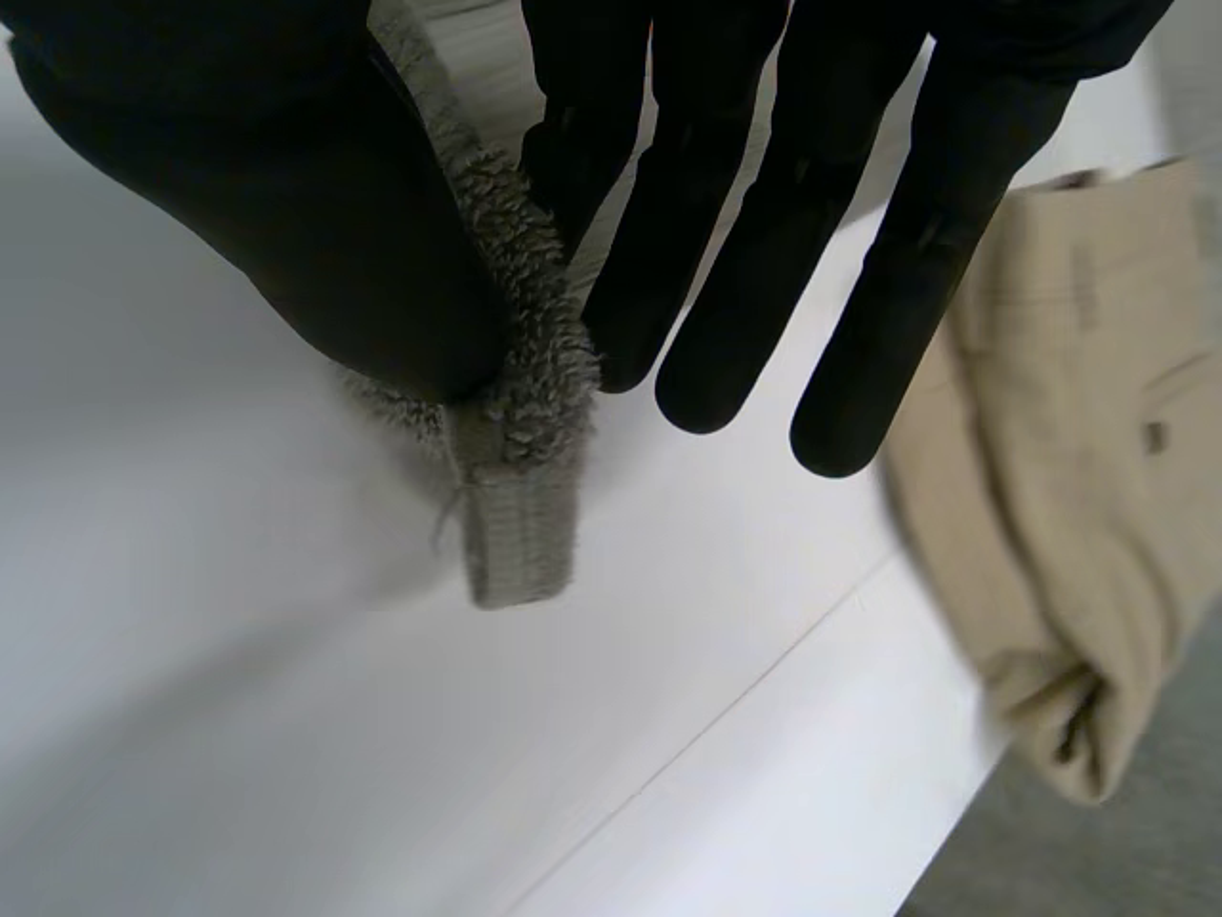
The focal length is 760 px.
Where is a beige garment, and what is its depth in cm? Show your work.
Pixel: (1054, 447)
Opposite edges: (1053, 188), (1053, 784)
Apparent size = 784 - 188 = 596 px
Real size: about 23.8 cm
Depth = focal length * real size / apparent size = 760 * 23.8 / 596 = 30.3 cm
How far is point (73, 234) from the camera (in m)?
0.15
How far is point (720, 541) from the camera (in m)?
0.25
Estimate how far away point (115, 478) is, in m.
0.15
